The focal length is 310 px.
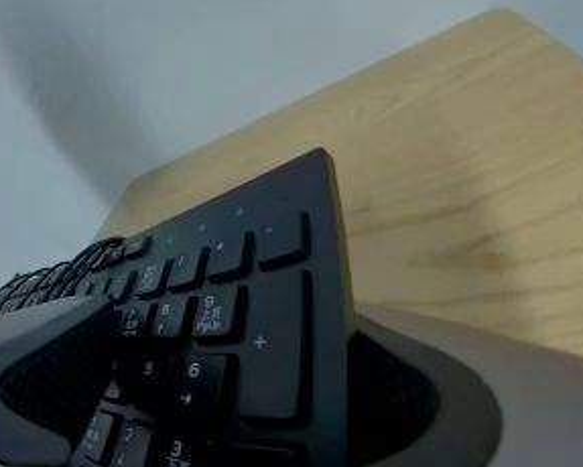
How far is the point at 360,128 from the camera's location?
256 millimetres

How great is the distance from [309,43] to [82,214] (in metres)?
0.59

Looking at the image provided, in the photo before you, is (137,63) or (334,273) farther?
(137,63)

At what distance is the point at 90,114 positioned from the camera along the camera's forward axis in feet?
1.17

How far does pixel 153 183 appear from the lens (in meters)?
0.42

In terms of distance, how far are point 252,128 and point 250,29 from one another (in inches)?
4.71

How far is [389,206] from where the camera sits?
205 mm

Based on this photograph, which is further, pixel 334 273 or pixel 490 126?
pixel 490 126

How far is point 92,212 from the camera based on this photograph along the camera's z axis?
564 millimetres

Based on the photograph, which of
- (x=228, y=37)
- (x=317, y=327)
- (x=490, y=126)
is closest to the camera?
(x=317, y=327)

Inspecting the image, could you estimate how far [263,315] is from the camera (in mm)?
96

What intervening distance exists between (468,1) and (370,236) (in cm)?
24.0

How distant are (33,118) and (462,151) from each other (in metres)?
0.58

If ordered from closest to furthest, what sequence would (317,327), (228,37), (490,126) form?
(317,327), (490,126), (228,37)

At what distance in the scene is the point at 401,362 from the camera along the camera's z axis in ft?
0.27

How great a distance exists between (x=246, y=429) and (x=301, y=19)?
0.31 meters

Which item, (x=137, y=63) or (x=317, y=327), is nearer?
(x=317, y=327)

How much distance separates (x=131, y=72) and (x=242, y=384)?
0.37 m

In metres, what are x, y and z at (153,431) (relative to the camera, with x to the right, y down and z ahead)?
(-0.041, 0.068, 0.091)

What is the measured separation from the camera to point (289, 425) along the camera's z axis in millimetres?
76

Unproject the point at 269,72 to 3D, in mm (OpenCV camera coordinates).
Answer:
(-18, -173, 302)

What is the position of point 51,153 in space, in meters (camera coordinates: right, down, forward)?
(-0.429, -0.127, 0.430)

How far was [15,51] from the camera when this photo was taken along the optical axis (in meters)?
0.27
